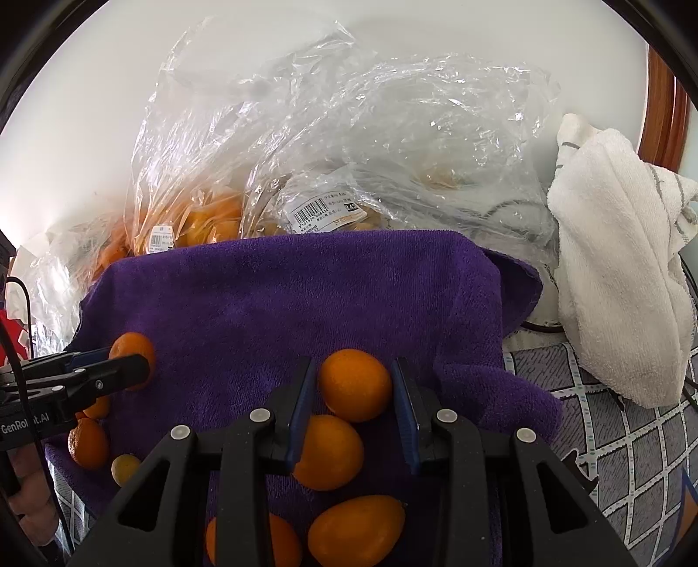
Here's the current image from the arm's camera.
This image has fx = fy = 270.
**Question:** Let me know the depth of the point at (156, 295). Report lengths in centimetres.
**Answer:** 18.8 cm

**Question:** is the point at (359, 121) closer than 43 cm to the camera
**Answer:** yes

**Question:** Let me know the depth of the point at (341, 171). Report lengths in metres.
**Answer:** 0.175 m

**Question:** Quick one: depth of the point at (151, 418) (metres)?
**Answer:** 0.128 m

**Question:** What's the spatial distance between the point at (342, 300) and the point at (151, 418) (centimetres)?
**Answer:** 15.5 cm

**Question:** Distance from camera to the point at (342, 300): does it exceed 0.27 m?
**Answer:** no

